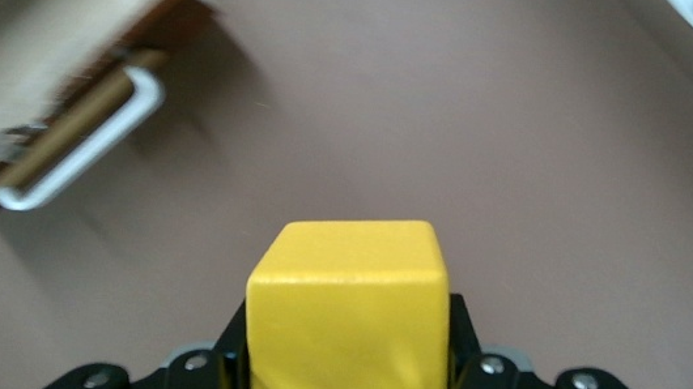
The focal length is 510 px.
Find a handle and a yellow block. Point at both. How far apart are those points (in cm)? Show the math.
Handle: pixel (147, 98), depth ≈ 46.7 cm
Yellow block: pixel (347, 296), depth ≈ 13.1 cm
Gap across the image ≈ 22.9 cm
Depth gap = 46.7 − 13.1 = 33.6 cm
Total distance = √(gap across the image² + depth gap²) = √(22.9² + 33.6²) = 40.7 cm
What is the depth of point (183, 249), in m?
0.587
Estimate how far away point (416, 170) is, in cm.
58.4
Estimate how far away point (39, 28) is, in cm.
49.0
